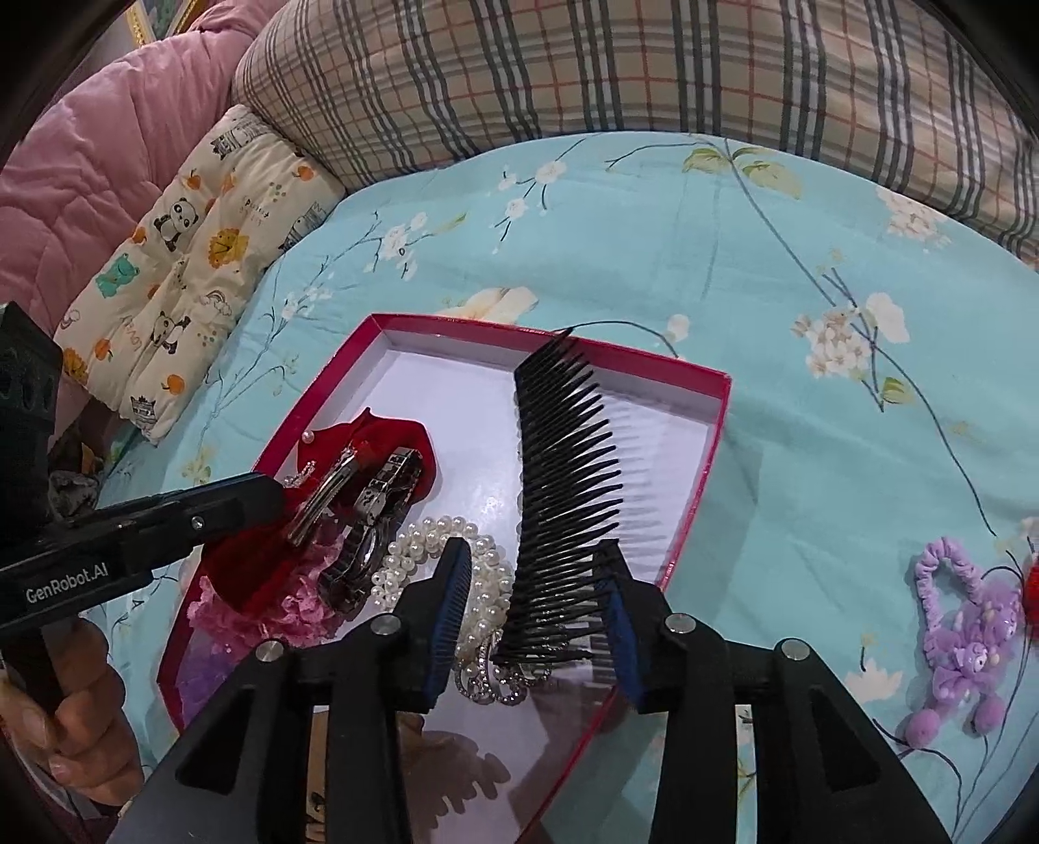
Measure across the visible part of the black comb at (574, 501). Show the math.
Physical span ~ 4.0 cm
Opposite edges: (521, 497), (620, 505)
Span in the image = sqrt((620 - 521)**2 + (505 - 497)**2) = 99 px
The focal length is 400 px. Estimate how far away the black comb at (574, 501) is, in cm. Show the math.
Depth = focal length * physical span / span in the image = 400 * 4.0 / 99 = 16.2 cm
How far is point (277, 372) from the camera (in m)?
0.28
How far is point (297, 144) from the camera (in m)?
0.36
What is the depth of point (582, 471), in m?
0.16
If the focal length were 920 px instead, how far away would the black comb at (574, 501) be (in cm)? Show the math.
Depth = focal length * physical span / span in the image = 920 * 4.0 / 99 = 37.2 cm
